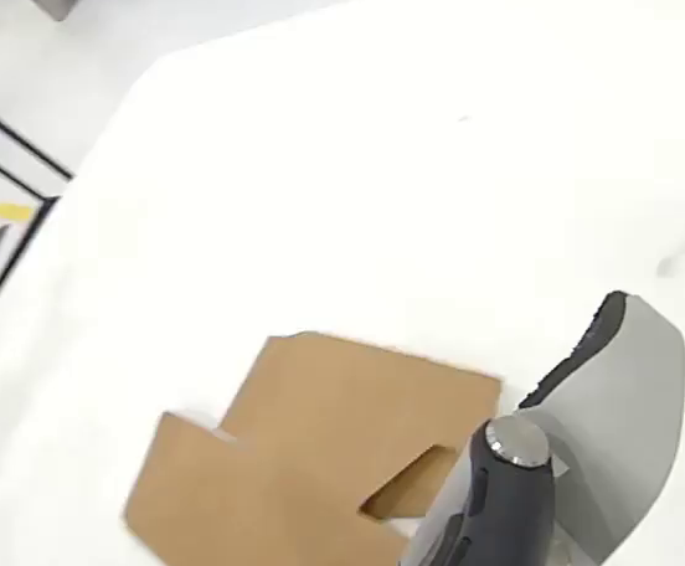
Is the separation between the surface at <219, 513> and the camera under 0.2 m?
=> No
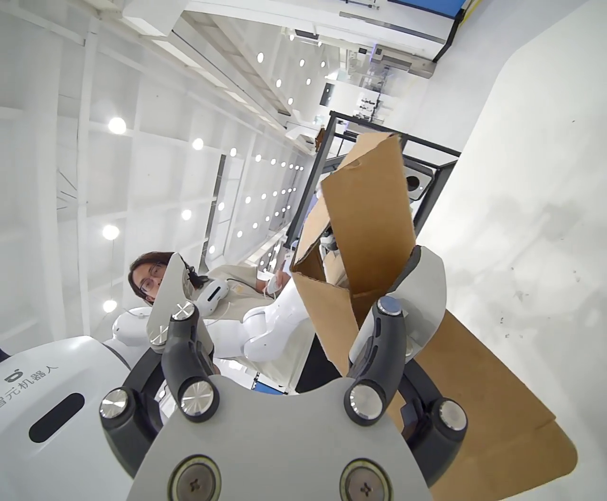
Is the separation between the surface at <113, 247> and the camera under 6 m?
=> Yes
